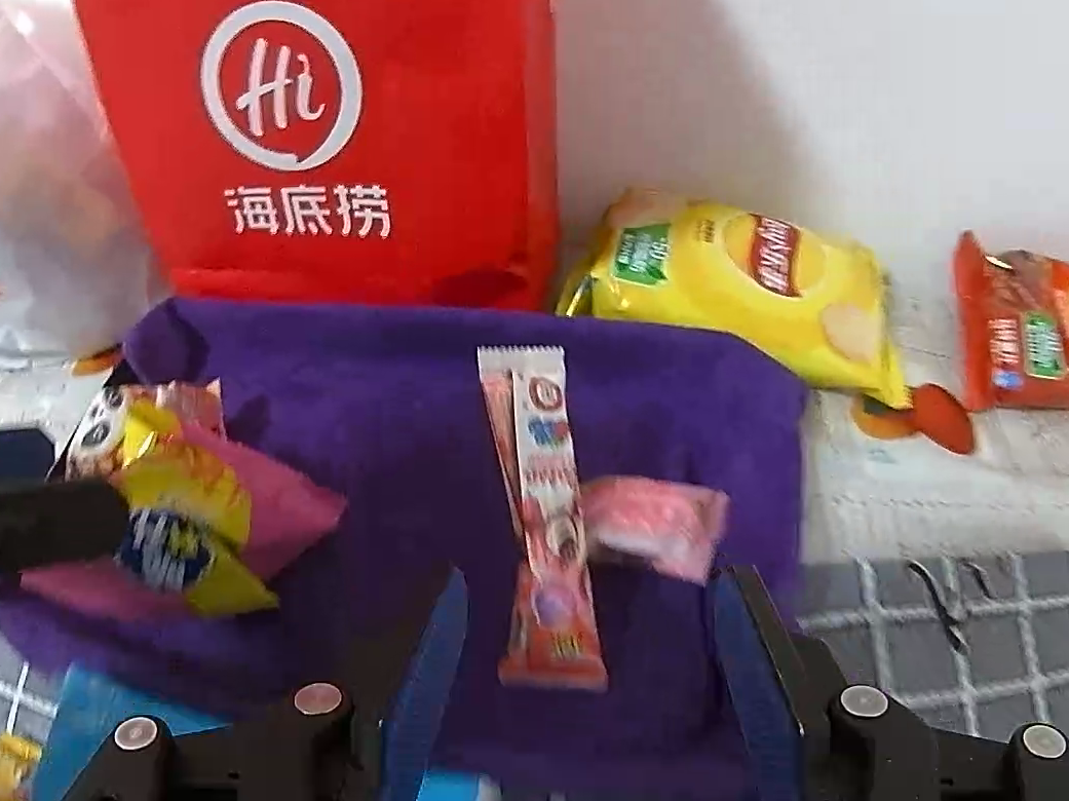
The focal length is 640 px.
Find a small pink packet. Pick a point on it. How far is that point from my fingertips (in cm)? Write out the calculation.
Where the fingertips would meet: pixel (595, 592), depth ≈ 12.9 cm
Small pink packet: pixel (661, 526), depth ≈ 23.2 cm
Ahead = object depth - fingertip depth = 23.2 - 12.9 = 10.3 cm
Right of the fingertips ≈ 2.5 cm
Down from the fingertips ≈ 0.4 cm
Straight-line distance = √(ahead² + right² + down²) = √(10.3² + 2.5² + 0.4²) = 10.6 cm
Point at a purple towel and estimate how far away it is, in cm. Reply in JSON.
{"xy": [374, 397], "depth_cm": 30.3}
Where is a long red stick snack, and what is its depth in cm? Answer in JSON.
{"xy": [548, 531], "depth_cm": 21.3}
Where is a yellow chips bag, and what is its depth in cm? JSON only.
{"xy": [743, 295], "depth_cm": 31.2}
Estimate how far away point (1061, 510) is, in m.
0.28
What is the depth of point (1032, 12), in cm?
25.4
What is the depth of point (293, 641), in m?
0.22
